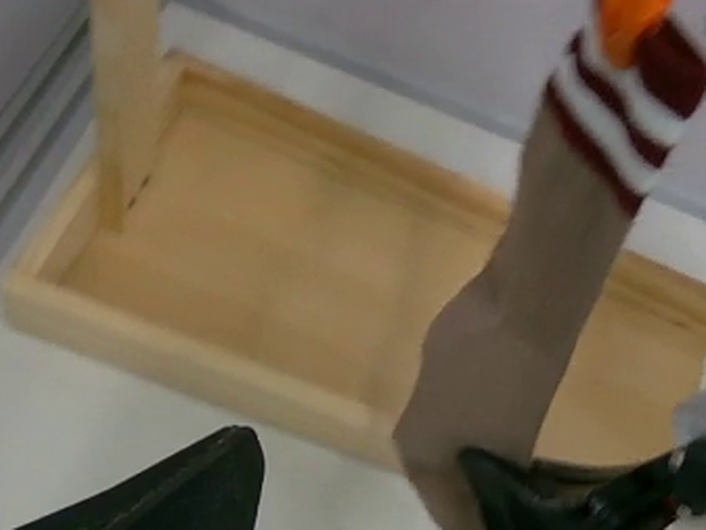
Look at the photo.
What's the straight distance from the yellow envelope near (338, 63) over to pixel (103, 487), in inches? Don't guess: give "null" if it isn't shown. null
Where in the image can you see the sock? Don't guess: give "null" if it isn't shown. (528, 288)
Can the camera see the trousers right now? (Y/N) N
